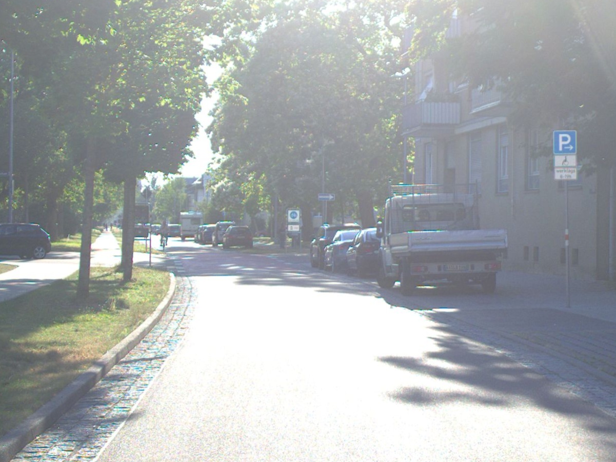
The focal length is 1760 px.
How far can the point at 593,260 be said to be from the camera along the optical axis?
44936 millimetres

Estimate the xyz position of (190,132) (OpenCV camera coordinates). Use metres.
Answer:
(-2.71, -2.26, 40.44)

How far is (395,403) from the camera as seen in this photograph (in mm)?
15306

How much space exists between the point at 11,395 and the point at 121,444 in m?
3.01

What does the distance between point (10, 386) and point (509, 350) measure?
275 inches

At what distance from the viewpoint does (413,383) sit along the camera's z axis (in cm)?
1715

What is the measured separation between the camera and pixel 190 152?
3991 cm

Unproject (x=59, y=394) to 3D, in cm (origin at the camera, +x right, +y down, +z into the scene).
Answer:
(-222, 145, 1575)

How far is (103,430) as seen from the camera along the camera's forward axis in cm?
1386

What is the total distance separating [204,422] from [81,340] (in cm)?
834

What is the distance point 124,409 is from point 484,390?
135 inches

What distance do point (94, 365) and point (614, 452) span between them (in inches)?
274

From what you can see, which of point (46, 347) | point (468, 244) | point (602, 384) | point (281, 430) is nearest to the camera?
point (281, 430)

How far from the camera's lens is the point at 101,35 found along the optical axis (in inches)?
671

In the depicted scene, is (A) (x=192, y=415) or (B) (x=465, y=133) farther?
(B) (x=465, y=133)

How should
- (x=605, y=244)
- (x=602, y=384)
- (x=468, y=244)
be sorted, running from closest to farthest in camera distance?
1. (x=602, y=384)
2. (x=468, y=244)
3. (x=605, y=244)

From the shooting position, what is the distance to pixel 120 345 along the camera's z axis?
835 inches

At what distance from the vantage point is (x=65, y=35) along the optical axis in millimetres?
17098

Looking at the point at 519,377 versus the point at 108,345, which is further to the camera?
the point at 108,345

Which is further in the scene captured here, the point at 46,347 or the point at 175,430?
the point at 46,347

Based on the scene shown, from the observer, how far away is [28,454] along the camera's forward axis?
472 inches

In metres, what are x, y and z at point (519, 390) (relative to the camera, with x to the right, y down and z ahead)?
(2.00, 1.50, 16.59)

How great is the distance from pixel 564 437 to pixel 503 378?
4608mm
